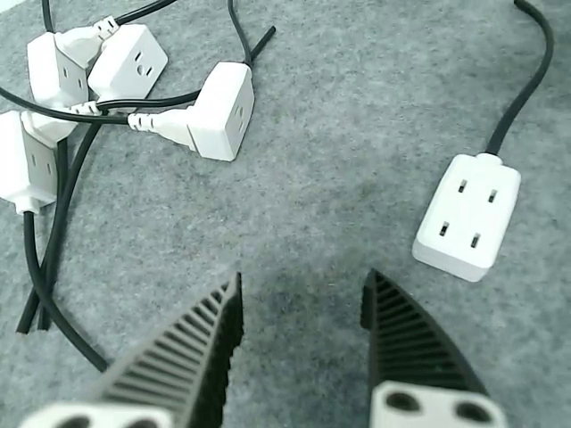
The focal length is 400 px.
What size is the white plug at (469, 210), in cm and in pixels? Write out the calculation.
True size ≈ 5.7 cm
Edge pixels: (445, 271), (493, 155)
Size in the image = sqrt((493 - 445)^2 + (271 - 155)^2) = 126 px
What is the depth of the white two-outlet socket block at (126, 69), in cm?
25.3
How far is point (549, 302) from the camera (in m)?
0.160
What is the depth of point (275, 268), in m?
0.188
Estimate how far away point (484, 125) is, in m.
0.203
